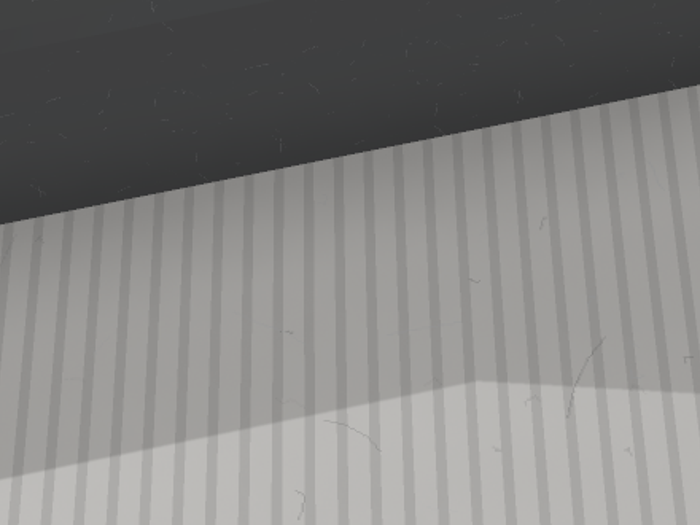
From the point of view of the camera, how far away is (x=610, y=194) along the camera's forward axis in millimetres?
550

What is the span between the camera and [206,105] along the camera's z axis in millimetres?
533

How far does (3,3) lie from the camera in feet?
1.98

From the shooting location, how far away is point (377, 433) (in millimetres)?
516

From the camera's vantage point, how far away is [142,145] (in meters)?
0.54
